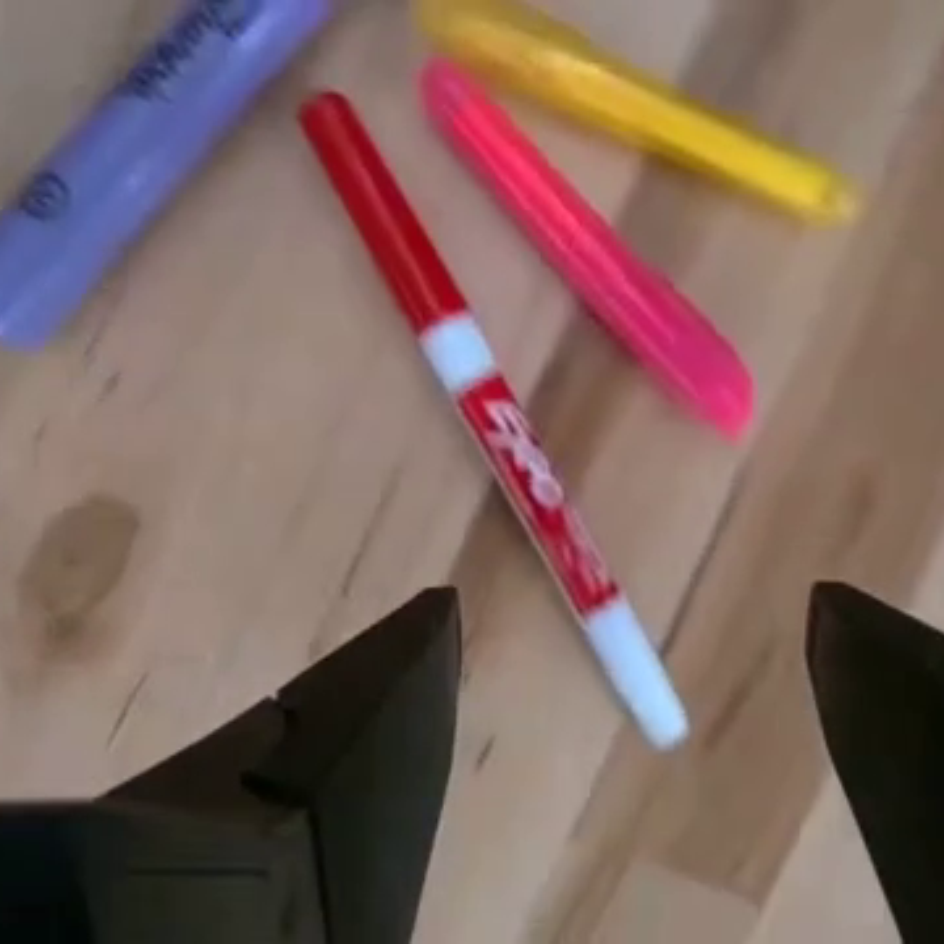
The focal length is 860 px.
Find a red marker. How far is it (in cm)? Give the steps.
Pixel: (386, 224)
Edges: (318, 94), (672, 746)
Span in the image = sqrt((672 - 318)**2 + (746 - 94)**2) = 742 px
Physical span ~ 14.0 cm
Distance = focal length * physical span / span in the image = 860 * 14.0 / 742 = 16.2 cm
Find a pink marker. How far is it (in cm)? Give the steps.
Pixel: (628, 292)
Edges: (422, 77), (748, 419)
Span in the image = sqrt((748 - 422)**2 + (419 - 77)**2) = 472 px
Physical span ~ 8.8 cm
Distance = focal length * physical span / span in the image = 860 * 8.8 / 472 = 16.0 cm
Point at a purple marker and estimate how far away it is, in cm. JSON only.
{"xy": [19, 276], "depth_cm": 14.4}
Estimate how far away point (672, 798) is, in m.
0.172
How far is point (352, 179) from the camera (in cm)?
15.6
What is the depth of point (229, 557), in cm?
16.4
